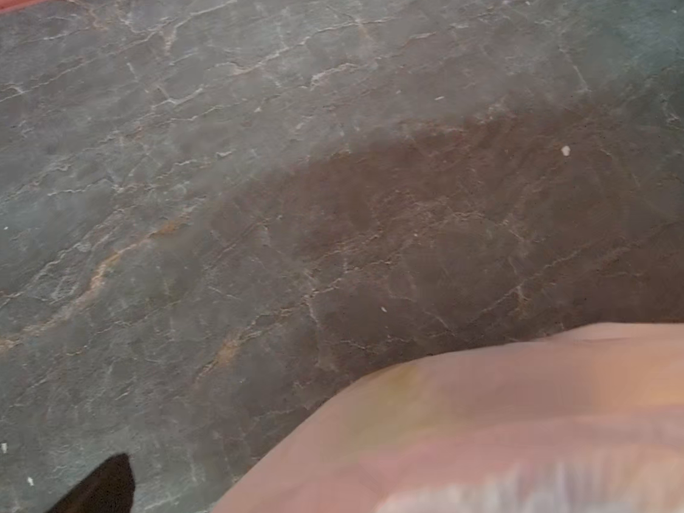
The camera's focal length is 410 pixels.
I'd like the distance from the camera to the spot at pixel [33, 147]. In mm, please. About 334 millimeters
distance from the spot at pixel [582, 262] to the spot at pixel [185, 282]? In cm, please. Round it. About 27 centimeters
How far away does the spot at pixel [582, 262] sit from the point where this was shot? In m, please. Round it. About 0.27 meters
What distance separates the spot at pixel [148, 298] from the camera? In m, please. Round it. About 0.29 meters
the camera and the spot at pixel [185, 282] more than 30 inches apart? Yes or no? No
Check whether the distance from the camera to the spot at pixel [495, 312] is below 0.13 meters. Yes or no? No
